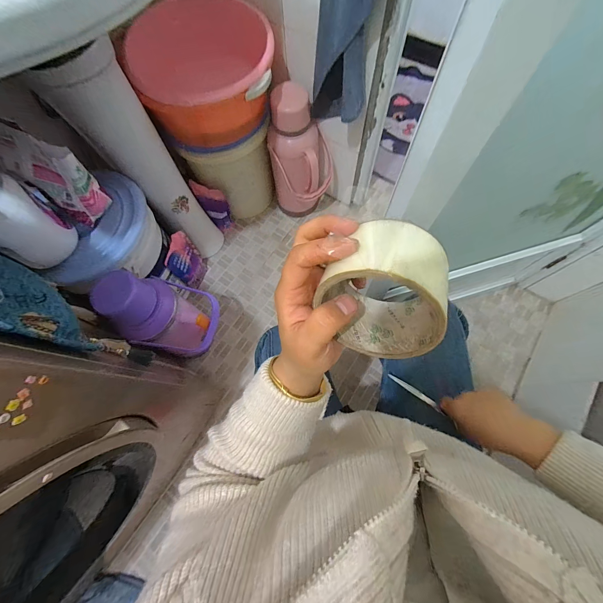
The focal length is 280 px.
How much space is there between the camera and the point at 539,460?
1.053ft

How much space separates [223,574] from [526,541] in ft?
0.540

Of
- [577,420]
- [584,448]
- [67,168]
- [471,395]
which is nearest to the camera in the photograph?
[584,448]

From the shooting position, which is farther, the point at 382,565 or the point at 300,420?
the point at 300,420

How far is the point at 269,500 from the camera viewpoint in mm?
224

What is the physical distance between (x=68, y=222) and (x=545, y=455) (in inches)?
34.85

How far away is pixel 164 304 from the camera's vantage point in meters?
0.678

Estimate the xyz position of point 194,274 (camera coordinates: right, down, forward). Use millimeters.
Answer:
(-353, -88, 941)

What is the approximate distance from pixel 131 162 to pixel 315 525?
800 mm

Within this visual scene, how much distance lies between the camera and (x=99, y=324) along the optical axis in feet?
1.914

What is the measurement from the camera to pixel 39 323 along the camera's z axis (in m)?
0.323

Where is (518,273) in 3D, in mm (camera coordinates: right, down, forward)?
(646, -82, 848)

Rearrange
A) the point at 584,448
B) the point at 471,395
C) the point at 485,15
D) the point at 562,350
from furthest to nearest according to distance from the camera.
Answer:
the point at 562,350, the point at 471,395, the point at 584,448, the point at 485,15

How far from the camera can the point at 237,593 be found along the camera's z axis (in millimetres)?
163

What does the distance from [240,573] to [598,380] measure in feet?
2.736

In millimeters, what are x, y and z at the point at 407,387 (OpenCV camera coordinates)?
(180, 145, 480)

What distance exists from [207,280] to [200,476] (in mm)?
778

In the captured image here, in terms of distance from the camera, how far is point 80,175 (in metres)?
0.529

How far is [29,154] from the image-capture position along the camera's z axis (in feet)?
1.713

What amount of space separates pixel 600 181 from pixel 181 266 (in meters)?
0.928

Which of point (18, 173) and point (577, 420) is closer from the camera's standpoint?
point (18, 173)

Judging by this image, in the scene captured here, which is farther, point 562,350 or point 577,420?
point 562,350

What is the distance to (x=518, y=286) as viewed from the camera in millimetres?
938
